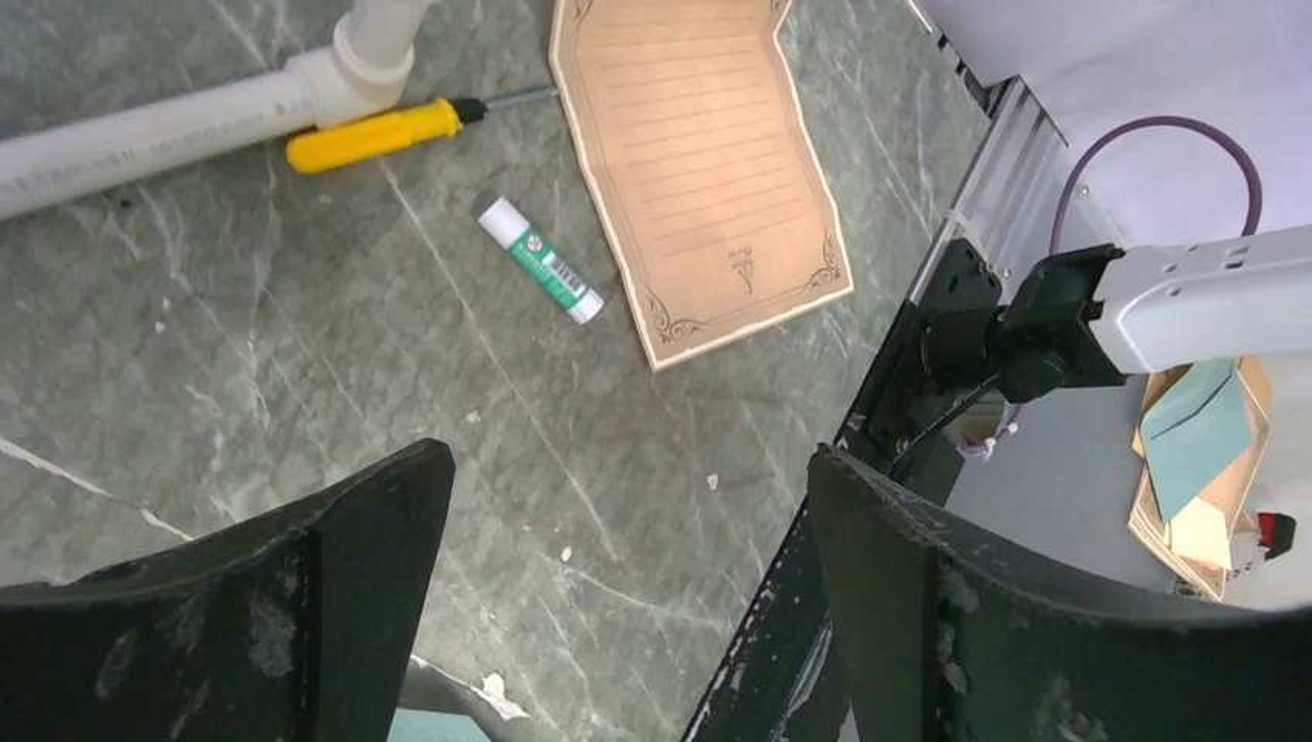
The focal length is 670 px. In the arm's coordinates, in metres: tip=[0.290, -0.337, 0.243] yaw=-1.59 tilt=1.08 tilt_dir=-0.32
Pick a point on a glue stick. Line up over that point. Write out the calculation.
Glue stick: at (517, 235)
Spot straight below the gripper: (429, 450)
Offset right in the picture ≈ 0.036 m
Offset up in the picture ≈ 0.116 m
Picture right, in the arm's axes = (cos(yaw), sin(yaw)) = (cos(-1.59), sin(-1.59)) = (-0.019, -1.000)
Picture up, in the arm's axes = (-sin(yaw), cos(yaw)) = (1.000, -0.019)
Move = offset right · picture right + offset up · picture up = 0.036 · (-0.019, -1.000) + 0.116 · (1.000, -0.019) = (0.115, -0.038) m
Goal = tip + move = (0.290, -0.337) + (0.115, -0.038) = (0.405, -0.375) m
Distance to move = √(0.115² + (-0.038)²) = 0.121 m
Lined up before the move (within 0.02 m)? 0.121 ≥ 0.02, so no
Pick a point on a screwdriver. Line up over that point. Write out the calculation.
Screwdriver: at (330, 147)
Spot straight below the gripper: (429, 450)
Offset right in the picture ≈ -0.058 m
Offset up in the picture ≈ 0.143 m
Picture right, in the arm's axes = (cos(yaw), sin(yaw)) = (cos(-1.59), sin(-1.59)) = (-0.019, -1.000)
Picture up, in the arm's axes = (-sin(yaw), cos(yaw)) = (1.000, -0.019)
Move = offset right · picture right + offset up · picture up = -0.058 · (-0.019, -1.000) + 0.143 · (1.000, -0.019) = (0.144, 0.055) m
Goal = tip + move = (0.290, -0.337) + (0.144, 0.055) = (0.434, -0.282) m
Distance to move = √(0.144² + 0.055²) = 0.154 m
Lined up before the move (within 0.02 m)? 0.154 ≥ 0.02, so no
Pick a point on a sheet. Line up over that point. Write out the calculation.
Sheet: at (712, 200)
Spot straight below the gripper: (429, 450)
Offset right in the picture ≈ 0.172 m
Offset up in the picture ≈ 0.168 m
Picture right, in the arm's axes = (cos(yaw), sin(yaw)) = (cos(-1.59), sin(-1.59)) = (-0.019, -1.000)
Picture up, in the arm's axes = (-sin(yaw), cos(yaw)) = (1.000, -0.019)
Move = offset right · picture right + offset up · picture up = 0.172 · (-0.019, -1.000) + 0.168 · (1.000, -0.019) = (0.165, -0.175) m
Goal = tip + move = (0.290, -0.337) + (0.165, -0.175) = (0.455, -0.512) m
Distance to move = √(0.165² + (-0.175)²) = 0.241 m
Lined up before the move (within 0.02 m)? 0.241 ≥ 0.02, so no
